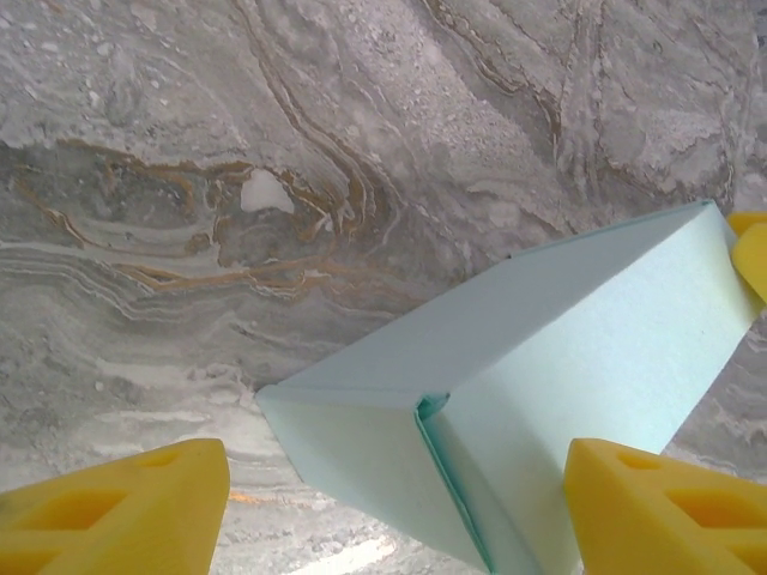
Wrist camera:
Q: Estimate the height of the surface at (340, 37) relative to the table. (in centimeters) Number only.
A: 0.0
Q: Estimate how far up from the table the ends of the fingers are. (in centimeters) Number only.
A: 9.5
